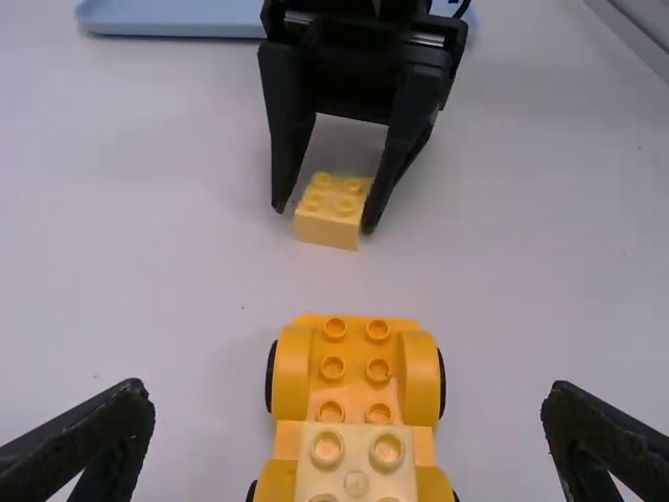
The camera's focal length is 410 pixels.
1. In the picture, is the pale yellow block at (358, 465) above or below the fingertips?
below
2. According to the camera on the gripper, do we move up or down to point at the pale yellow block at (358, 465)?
down
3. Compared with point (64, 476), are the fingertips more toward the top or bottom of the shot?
top
